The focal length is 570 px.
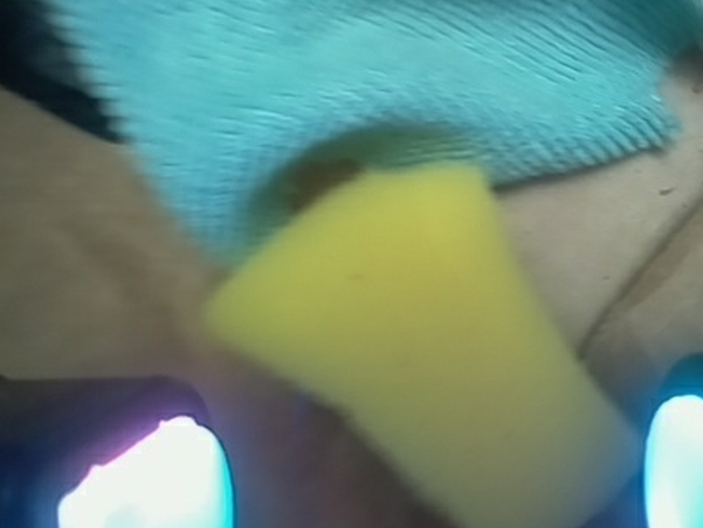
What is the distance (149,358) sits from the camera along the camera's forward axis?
0.118m

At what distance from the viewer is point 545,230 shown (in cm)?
10.0

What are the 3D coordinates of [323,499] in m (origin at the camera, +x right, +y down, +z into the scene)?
(-0.005, 0.044, 0.110)

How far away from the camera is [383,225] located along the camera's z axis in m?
0.090

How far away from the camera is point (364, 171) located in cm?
9.1

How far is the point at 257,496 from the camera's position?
11.2 centimetres

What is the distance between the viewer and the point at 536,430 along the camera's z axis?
0.288ft

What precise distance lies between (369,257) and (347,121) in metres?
0.022

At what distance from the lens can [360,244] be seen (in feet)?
0.298

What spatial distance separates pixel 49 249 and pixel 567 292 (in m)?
0.107

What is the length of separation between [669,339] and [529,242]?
0.029 meters

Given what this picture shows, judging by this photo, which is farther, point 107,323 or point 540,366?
point 107,323

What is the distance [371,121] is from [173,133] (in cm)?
3.0

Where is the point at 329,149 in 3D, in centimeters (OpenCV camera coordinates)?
(-0.3, -1.8, 8.8)

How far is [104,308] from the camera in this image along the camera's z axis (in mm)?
122

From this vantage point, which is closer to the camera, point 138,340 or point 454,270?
point 454,270

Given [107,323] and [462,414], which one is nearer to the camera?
[462,414]

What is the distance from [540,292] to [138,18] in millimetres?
80

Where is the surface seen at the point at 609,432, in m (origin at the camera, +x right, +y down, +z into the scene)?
(0.041, 0.027, 0.088)

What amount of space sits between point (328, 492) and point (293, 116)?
6.9cm

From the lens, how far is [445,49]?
86mm
